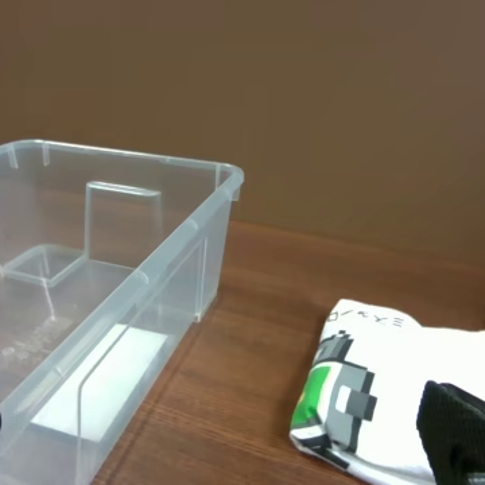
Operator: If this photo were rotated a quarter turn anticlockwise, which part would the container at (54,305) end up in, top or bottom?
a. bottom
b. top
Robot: a
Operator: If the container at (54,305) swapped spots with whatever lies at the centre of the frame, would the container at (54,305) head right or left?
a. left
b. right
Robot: b
